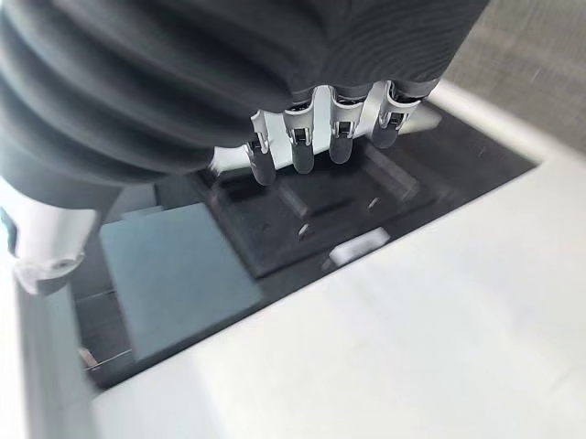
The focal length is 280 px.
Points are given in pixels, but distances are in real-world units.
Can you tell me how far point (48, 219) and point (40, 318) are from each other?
0.104 metres

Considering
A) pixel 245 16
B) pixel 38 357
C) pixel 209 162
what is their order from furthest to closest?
pixel 38 357
pixel 209 162
pixel 245 16

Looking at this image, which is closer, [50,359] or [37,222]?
[37,222]

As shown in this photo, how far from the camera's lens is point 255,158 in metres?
0.150

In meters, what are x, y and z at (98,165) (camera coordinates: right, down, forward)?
(-0.043, -0.015, 0.063)

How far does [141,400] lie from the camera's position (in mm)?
152

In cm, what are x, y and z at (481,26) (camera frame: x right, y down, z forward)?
(37.9, -39.8, 53.0)

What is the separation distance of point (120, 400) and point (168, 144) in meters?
0.157

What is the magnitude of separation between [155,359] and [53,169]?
148 millimetres

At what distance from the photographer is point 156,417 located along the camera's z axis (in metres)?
0.148

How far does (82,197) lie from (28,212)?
0.056 feet

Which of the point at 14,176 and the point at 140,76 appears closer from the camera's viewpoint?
the point at 140,76

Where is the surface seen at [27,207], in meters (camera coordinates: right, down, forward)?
(-0.076, -0.007, 0.080)

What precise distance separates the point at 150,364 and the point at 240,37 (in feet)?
0.626

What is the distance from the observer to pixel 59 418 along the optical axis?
5.04 inches

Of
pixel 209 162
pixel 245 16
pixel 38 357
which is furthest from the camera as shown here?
pixel 38 357

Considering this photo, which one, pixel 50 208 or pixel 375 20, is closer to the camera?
pixel 375 20

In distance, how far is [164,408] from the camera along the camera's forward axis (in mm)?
151

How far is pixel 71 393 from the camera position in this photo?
146mm

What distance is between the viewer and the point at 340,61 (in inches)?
2.47

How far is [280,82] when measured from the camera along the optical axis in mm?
58

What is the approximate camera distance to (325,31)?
0.054 meters
